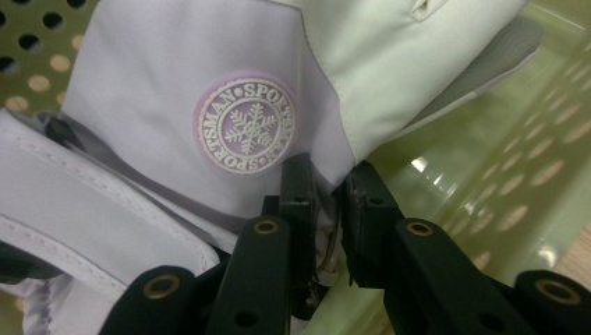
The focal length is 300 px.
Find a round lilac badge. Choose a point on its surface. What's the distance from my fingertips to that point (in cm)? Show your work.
Where the fingertips would meet: at (318, 184), depth ≈ 11.2 cm
Round lilac badge: at (246, 123), depth ≈ 8.5 cm
Ahead = object depth − fingertip depth = 8.5 − 11.2 = -2.7 cm
Right of the fingertips ≈ -2.3 cm
Down from the fingertips ≈ -1.9 cm
Distance = √(ahead² + right² + down²) = √((-2.7)² + (-2.3)² + (-1.9)²) = 4.0 cm
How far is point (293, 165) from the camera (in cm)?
9.0
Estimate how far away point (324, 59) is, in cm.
8.5
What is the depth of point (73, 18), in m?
0.149
